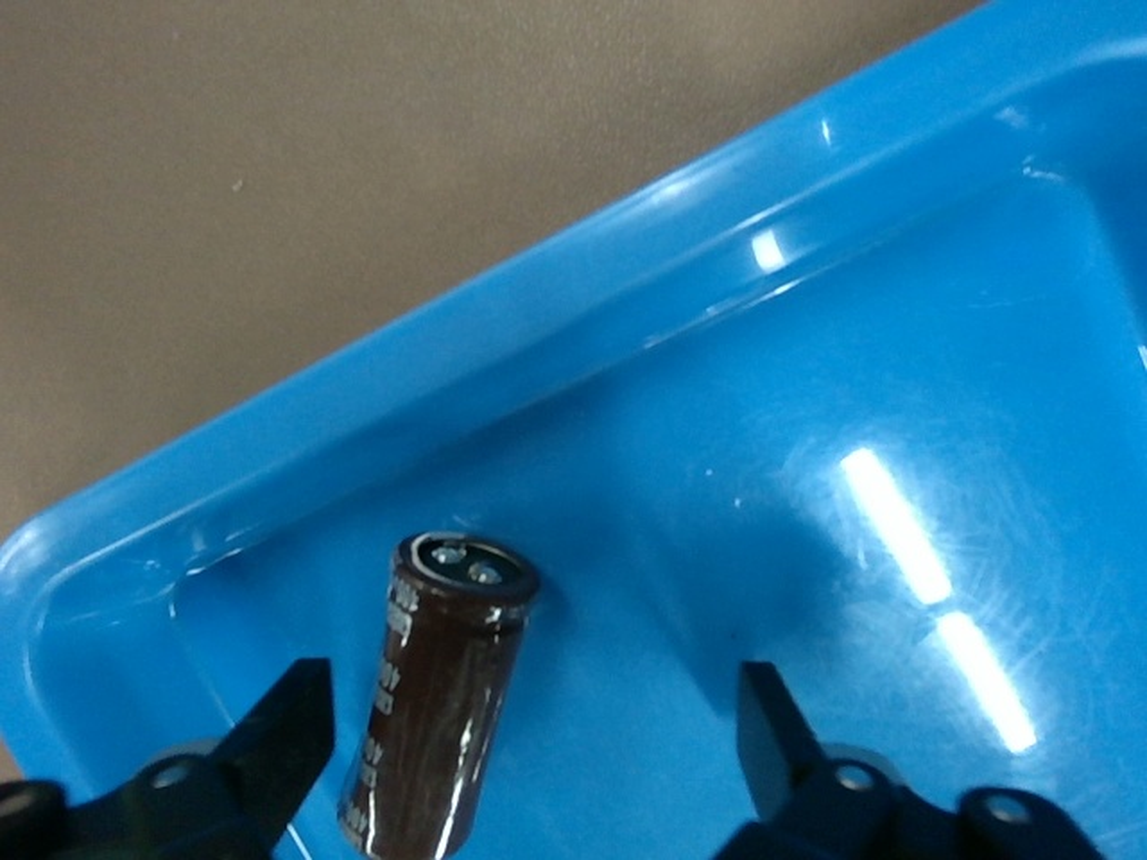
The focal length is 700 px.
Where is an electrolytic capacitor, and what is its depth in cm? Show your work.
Position in the image: (441, 708)
Endpoints: (377, 688), (498, 713)
Size in pixels = √((498 − 377)² + (713 − 688)²) = 124 px
Physical size ≈ 2.4 cm
Depth = focal length × physical size / size in pixels = 700 × 2.4 / 124 = 13.5 cm
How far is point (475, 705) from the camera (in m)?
0.13
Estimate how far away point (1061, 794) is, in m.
0.14
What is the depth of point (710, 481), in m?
0.14
